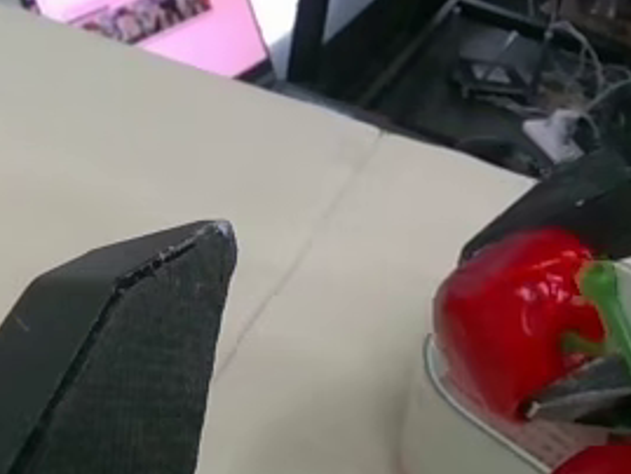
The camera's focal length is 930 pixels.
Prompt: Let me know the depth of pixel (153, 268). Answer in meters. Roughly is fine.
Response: 0.08

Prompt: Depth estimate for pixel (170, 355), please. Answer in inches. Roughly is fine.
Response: 3

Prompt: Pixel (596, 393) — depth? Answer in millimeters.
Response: 123

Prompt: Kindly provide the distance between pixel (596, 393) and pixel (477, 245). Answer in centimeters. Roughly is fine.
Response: 3

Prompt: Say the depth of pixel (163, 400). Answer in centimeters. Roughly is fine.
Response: 9

